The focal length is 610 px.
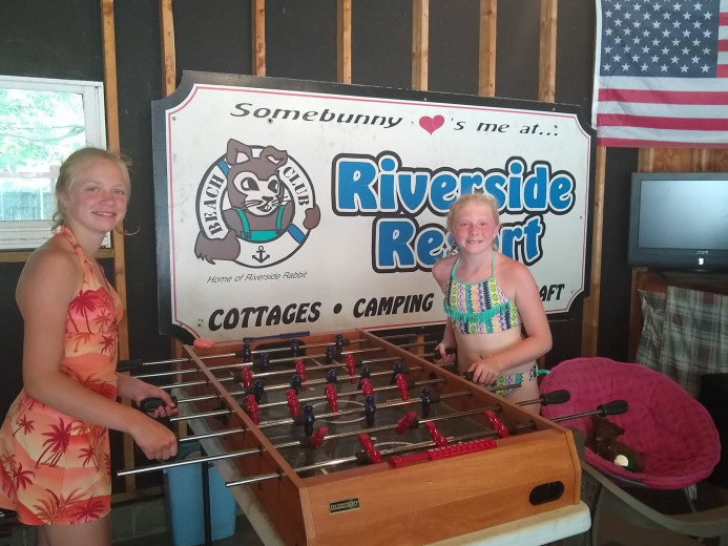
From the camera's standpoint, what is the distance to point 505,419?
169cm

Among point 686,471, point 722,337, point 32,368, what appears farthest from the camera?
point 722,337

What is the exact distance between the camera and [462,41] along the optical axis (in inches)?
139

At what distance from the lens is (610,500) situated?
1.66m

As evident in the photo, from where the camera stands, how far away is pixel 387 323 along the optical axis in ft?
11.0

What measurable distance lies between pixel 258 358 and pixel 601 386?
158cm

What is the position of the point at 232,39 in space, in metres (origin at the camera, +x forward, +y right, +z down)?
(2.99, -0.64, -1.13)

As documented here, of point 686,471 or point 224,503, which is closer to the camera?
point 686,471

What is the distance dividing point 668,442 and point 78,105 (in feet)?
9.77

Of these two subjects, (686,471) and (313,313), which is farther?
(313,313)

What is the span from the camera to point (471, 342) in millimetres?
2405

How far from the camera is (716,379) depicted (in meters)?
3.49

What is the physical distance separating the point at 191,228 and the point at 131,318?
514 mm

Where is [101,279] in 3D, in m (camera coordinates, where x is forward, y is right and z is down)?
(1.76, -0.75, 0.02)

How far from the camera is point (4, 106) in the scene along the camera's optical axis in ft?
8.46

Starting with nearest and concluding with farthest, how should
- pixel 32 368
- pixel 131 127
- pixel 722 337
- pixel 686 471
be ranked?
pixel 32 368, pixel 686 471, pixel 131 127, pixel 722 337

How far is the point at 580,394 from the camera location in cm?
279

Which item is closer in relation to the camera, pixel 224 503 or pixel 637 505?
pixel 637 505

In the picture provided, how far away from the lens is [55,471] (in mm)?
1583

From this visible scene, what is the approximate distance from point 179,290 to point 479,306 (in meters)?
1.40

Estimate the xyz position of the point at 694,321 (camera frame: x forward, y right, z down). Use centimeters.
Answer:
(366, 199, 29)

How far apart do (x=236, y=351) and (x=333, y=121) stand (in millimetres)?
1323

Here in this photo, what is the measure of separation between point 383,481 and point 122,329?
1.99m
